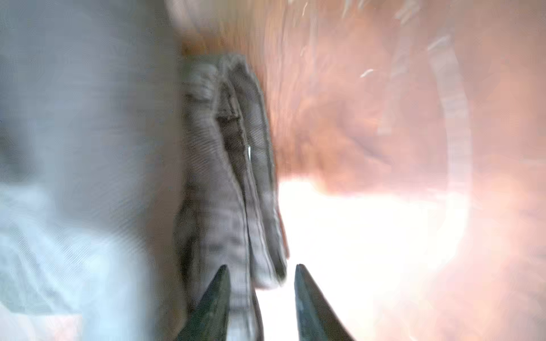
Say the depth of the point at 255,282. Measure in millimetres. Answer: Approximately 134 millimetres.
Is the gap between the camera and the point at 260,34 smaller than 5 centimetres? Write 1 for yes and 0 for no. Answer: 0
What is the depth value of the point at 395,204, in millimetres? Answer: Approximately 110 millimetres.
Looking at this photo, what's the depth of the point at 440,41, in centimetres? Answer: Approximately 8.8 centimetres.
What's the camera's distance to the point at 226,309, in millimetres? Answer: Approximately 86 millimetres.
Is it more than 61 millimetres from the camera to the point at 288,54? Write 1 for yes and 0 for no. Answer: 1
